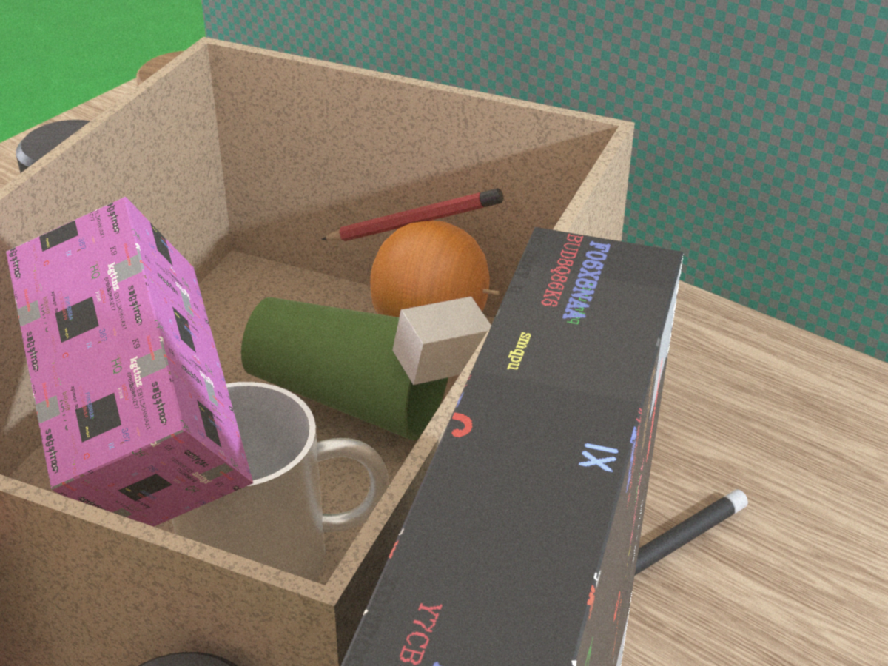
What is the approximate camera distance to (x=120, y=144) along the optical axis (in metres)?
0.768

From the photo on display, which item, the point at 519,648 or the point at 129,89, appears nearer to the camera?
the point at 519,648

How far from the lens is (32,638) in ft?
1.854

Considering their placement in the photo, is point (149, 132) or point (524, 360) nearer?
point (524, 360)

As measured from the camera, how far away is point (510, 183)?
0.800 meters

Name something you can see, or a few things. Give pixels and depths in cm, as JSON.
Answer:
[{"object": "marker", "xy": [690, 529], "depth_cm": 70.4}, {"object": "pencil", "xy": [418, 215], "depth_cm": 78.4}]

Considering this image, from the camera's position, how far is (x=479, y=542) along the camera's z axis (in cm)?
31.9

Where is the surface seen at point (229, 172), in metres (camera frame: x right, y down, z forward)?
(-0.154, -0.115, 0.890)

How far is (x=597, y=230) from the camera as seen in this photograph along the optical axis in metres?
0.725

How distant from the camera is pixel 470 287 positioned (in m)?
0.768

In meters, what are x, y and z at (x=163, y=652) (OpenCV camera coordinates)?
(-0.119, 0.135, 0.526)

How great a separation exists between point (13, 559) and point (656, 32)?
0.605m

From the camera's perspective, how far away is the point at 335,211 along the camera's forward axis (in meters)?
0.872

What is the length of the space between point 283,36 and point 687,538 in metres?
0.670

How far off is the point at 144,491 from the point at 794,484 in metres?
0.391

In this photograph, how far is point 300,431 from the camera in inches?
26.27

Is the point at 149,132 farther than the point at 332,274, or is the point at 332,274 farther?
the point at 332,274

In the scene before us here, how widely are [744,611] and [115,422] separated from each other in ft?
1.146
